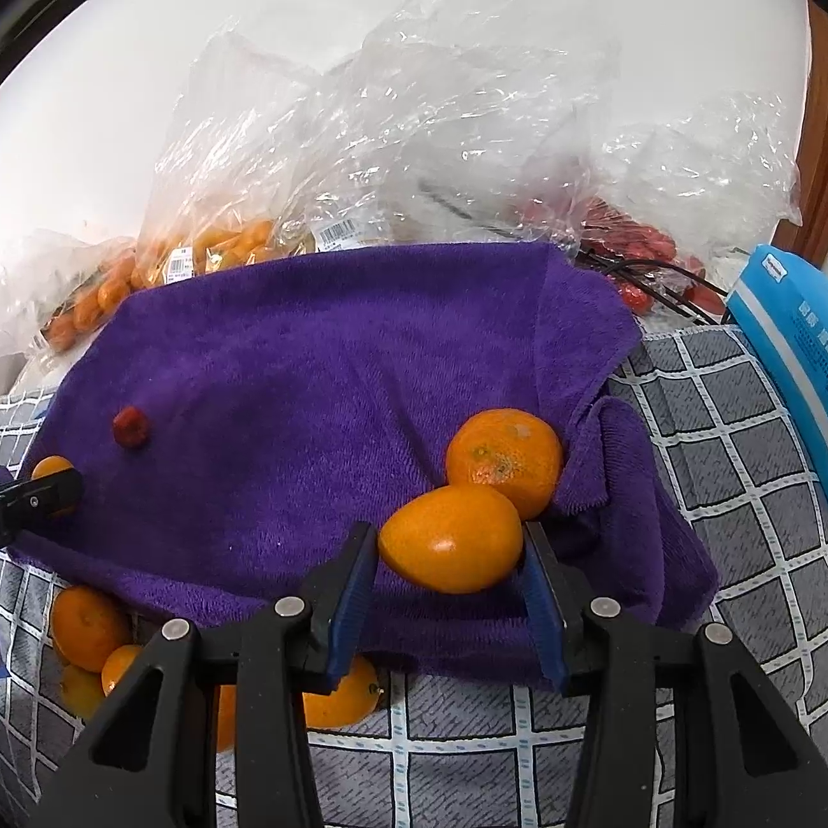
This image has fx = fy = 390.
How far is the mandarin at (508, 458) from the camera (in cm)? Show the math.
Actual size ~ 3.9 cm
Edge pixels: (456, 433), (558, 482)
Apparent size = sqrt((558 - 456)**2 + (482 - 433)**2) = 113 px
Depth = focal length * actual size / apparent size = 390 * 3.9 / 113 = 13.5 cm
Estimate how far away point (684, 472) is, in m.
0.16
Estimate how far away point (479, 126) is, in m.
0.17
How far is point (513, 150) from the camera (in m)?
0.17
